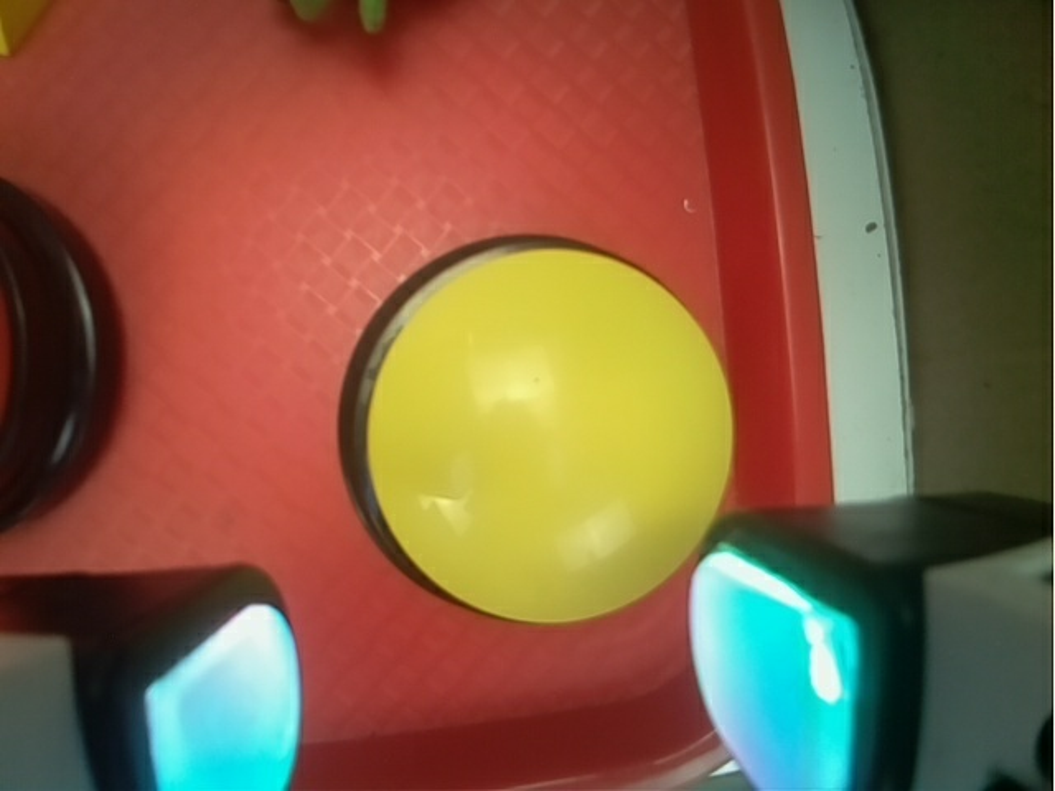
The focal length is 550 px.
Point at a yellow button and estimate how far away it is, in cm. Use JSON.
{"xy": [544, 432], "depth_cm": 10.2}
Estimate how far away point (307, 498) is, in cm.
13.1
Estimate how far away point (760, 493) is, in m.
0.140
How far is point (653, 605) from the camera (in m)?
0.144
